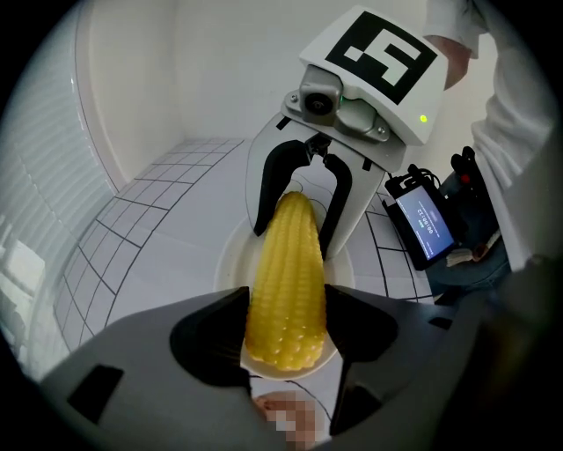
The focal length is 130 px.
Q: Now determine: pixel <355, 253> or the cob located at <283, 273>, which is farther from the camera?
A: Pixel <355, 253>.
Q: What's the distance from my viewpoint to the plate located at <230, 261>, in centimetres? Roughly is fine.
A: 12 centimetres.
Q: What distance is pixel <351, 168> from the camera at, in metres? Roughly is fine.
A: 0.09 metres.
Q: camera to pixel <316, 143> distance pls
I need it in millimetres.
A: 112 millimetres.
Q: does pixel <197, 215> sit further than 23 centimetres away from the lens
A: No.
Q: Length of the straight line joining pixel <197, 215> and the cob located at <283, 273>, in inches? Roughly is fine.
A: 6 inches.
